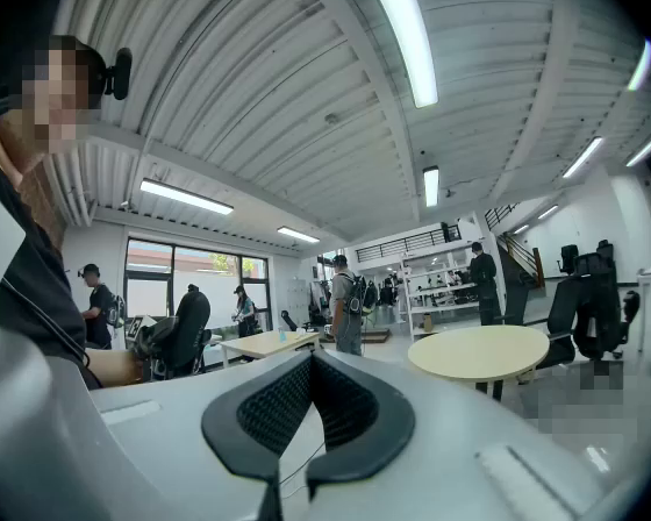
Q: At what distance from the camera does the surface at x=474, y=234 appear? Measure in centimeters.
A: Looks like 669.4 cm.
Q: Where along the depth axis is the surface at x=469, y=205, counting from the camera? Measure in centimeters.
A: Around 358.0 cm.
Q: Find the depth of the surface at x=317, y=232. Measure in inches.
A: About 177.4 in.
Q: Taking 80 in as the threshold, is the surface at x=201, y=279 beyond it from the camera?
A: yes
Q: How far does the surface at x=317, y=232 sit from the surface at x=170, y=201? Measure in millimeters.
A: The distance is about 3285 mm.
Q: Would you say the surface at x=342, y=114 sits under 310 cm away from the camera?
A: yes
